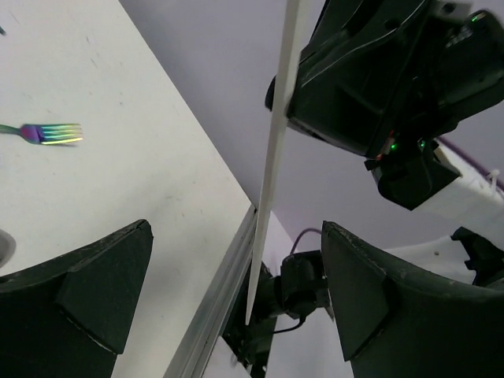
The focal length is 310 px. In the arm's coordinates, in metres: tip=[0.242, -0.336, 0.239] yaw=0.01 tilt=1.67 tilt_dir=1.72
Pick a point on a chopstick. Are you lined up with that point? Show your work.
Chopstick: at (276, 142)
Spot straight below the gripper: (1, 342)
Gap right in the image ~ -0.023 m, after correcting for the viewing angle (in raw pixels, the point is right of the landing spot)
Gap up in the image ~ 0.009 m
Image right, in the arm's axes = (cos(yaw), sin(yaw)) = (cos(0.01), sin(0.01)) = (1.000, 0.010)
Image up, in the arm's axes = (-sin(yaw), cos(yaw)) = (-0.010, 1.000)
Move = gap right * image right + gap up * image up = -0.023 * (1.000, 0.010) + 0.009 * (-0.010, 1.000) = (-0.023, 0.009) m
Goal = tip + move = (0.242, -0.336) + (-0.023, 0.009) = (0.219, -0.327) m
Distance to move = sqrt((-0.023)**2 + 0.009**2) = 0.025 m
Lined up (within 0.02 m)? 0.025 >= 0.02, so no
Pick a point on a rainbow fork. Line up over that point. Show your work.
Rainbow fork: at (47, 134)
Spot straight below the gripper: (1, 342)
Gap right in the image ~ -0.075 m, after correcting for the viewing angle (in raw pixels, the point is right of the landing spot)
Gap up in the image ~ 0.196 m
Image right, in the arm's axes = (cos(yaw), sin(yaw)) = (cos(0.01), sin(0.01)) = (1.000, 0.010)
Image up, in the arm's axes = (-sin(yaw), cos(yaw)) = (-0.010, 1.000)
Move = gap right * image right + gap up * image up = -0.075 * (1.000, 0.010) + 0.196 * (-0.010, 1.000) = (-0.077, 0.195) m
Goal = tip + move = (0.242, -0.336) + (-0.077, 0.195) = (0.165, -0.141) m
Distance to move = sqrt((-0.077)**2 + 0.195**2) = 0.210 m
Lined up before moving (within 0.02 m)? 0.210 >= 0.02, so no
